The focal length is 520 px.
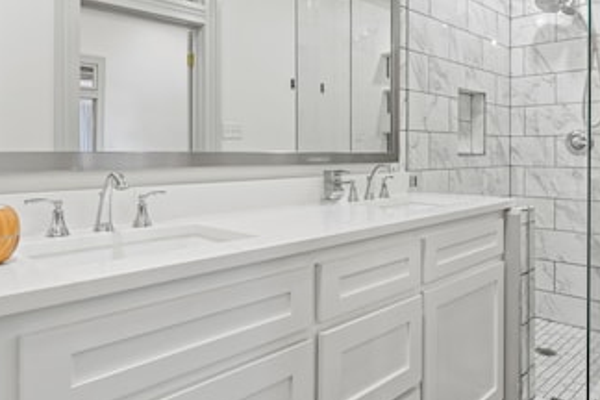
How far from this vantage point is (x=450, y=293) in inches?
65.8

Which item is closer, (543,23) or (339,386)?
(339,386)

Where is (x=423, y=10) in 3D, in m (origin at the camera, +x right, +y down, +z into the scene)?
(0.62, -0.95, 2.46)

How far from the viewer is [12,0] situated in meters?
1.27

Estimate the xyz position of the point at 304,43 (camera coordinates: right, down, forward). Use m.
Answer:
(0.03, -0.61, 1.96)

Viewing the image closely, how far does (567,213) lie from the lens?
2.99m

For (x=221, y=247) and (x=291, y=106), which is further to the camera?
(x=291, y=106)

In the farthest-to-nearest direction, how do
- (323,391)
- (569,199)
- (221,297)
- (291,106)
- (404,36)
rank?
(569,199) → (404,36) → (291,106) → (323,391) → (221,297)

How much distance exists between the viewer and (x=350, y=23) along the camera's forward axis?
2.13m

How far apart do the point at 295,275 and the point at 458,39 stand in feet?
6.73

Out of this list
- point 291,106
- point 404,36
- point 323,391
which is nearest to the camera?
point 323,391

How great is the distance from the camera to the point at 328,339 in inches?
50.2

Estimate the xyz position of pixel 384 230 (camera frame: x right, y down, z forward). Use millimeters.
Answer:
(233, 78, 1385)

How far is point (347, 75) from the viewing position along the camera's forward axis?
214cm

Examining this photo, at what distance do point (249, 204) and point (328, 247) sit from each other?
0.59m

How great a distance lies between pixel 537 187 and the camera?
3.13 m

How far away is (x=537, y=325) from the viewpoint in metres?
3.12

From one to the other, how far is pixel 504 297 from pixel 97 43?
1.67m

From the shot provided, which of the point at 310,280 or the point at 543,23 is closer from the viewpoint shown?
the point at 310,280

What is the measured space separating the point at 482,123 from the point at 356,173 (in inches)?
46.3

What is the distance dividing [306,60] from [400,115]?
0.63 metres

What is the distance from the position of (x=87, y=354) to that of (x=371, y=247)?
28.6 inches

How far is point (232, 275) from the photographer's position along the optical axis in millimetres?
1073
